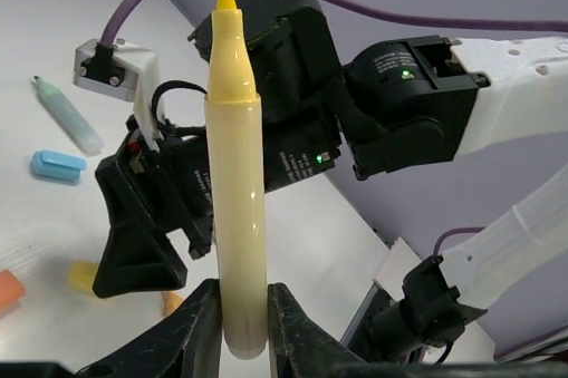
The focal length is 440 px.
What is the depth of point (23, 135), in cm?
41.4
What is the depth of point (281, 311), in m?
0.112
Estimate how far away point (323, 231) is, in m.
0.667
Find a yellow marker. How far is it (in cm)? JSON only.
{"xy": [232, 103], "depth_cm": 10.5}
